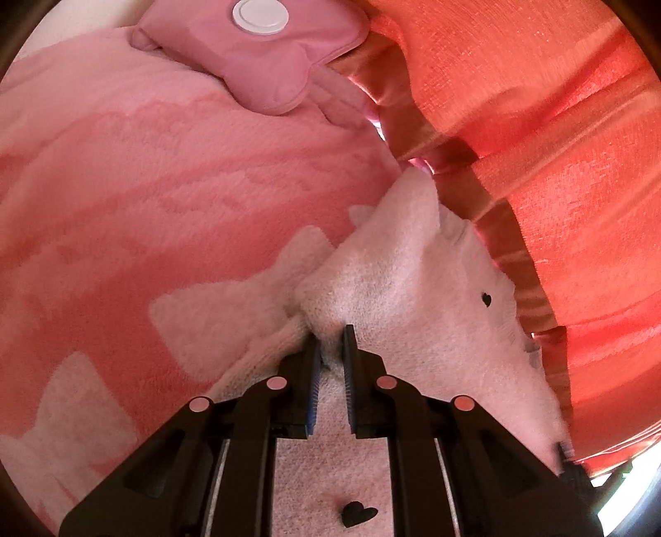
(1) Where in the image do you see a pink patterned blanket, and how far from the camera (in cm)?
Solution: 144,185, 10 centimeters
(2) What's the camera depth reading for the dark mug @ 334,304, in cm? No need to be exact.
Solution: No dark mug visible.
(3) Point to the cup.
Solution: Cup not visible.
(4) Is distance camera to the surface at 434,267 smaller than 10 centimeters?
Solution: Nope.
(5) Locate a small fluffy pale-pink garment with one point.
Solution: 413,289
